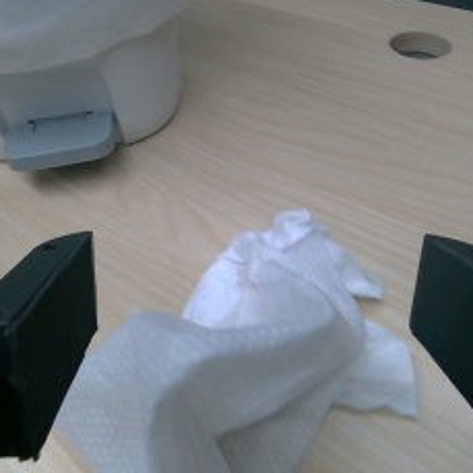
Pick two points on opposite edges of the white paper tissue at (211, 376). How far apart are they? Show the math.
Real size ≈ 13.2 cm
Edges: (72, 442), (358, 308)
Apparent size = √((358 - 72)² + (442 - 308)²) = 316 px
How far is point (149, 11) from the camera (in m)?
0.241
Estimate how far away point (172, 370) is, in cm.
12.8
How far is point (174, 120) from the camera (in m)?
0.330
